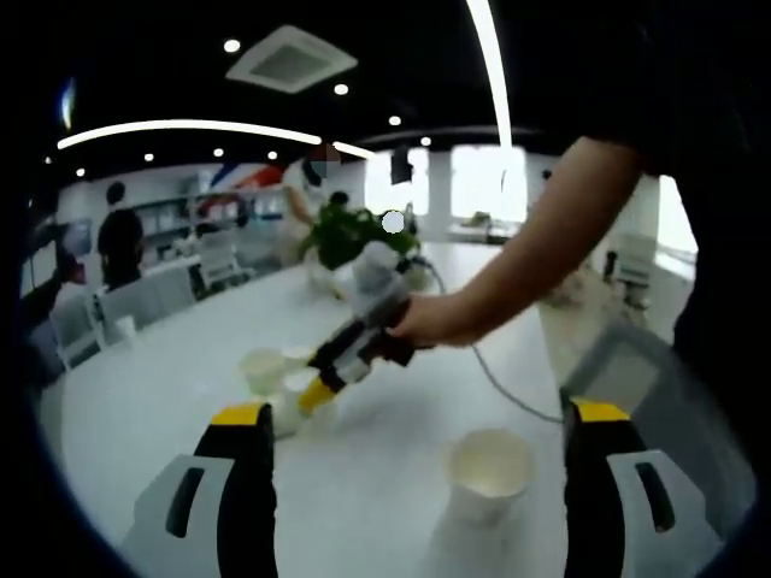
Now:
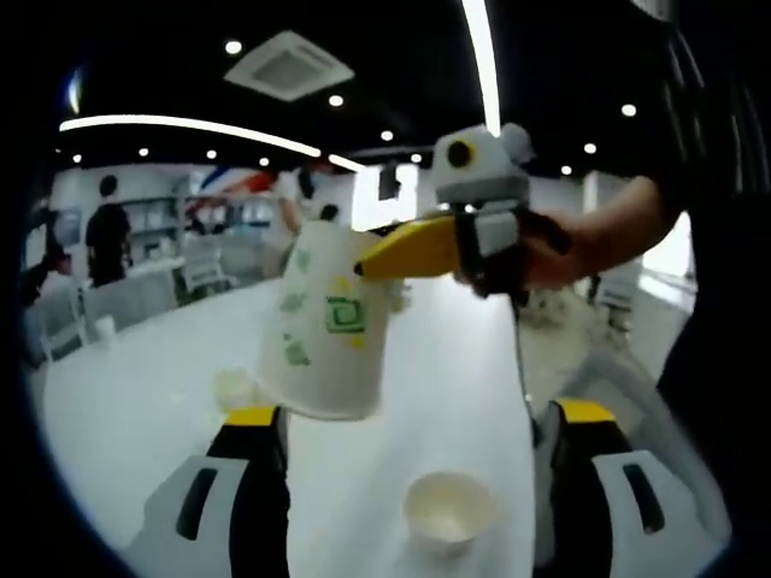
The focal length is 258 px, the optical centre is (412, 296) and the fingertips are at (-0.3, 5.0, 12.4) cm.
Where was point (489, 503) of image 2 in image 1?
[529, 458]
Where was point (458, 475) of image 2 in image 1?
[498, 431]
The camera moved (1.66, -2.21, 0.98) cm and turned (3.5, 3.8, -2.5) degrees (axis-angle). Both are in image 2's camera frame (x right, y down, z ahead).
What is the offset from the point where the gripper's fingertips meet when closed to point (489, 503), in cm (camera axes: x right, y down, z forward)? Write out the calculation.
In image 1: (529, 458)
Lens distortion: too large to triangulate
Estimated depth: about 14.8 cm
Right of the camera: about 6.1 cm
Down from the camera: about 16.5 cm
Offset = (right, down, depth) - fingertips = (6.1, 16.5, 14.8) - (-0.3, 5.0, 12.4) = (6.4, 11.5, 2.4) cm
Between the fingers? no
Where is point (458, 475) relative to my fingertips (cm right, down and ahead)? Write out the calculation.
In image 1: (498, 431)
Lens distortion: too large to triangulate
Estimated depth: about 17.8 cm
Right of the camera: about 3.9 cm
Down from the camera: about 15.2 cm
Offset = (right, down, depth) - fingertips = (3.9, 15.2, 17.8) - (-0.3, 5.0, 12.4) = (4.2, 10.2, 5.4) cm
Between the fingers? no
